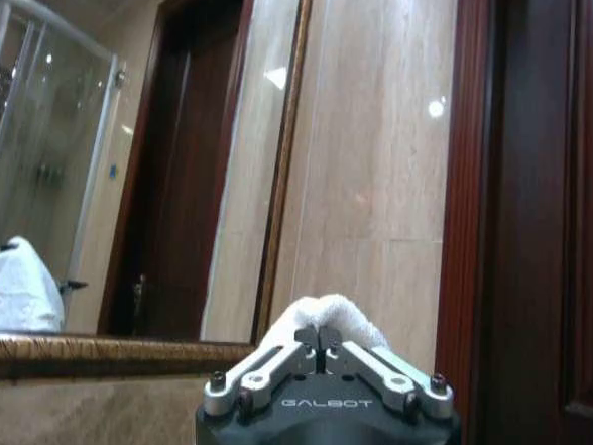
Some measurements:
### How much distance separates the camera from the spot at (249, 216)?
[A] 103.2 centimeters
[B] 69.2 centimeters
A

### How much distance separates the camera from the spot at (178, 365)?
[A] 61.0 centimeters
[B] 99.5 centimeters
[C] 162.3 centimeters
A

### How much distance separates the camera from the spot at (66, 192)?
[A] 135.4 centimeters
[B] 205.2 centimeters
B

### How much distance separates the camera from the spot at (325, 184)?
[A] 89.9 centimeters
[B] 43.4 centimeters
A

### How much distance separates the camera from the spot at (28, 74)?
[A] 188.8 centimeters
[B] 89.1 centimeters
A

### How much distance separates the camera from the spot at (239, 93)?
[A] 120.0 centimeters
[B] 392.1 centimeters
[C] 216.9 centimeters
A

